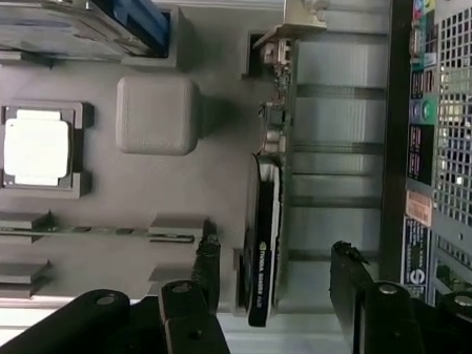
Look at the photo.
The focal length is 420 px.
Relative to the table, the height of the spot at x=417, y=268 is 20 mm.
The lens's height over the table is 295 mm.
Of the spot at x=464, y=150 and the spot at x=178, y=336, the spot at x=178, y=336 is higher.
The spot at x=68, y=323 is 208 mm above the table.
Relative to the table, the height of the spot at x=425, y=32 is 41 mm.
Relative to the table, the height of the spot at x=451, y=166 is 79 mm.
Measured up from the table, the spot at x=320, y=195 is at 0 mm.
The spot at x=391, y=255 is 17 mm above the table.
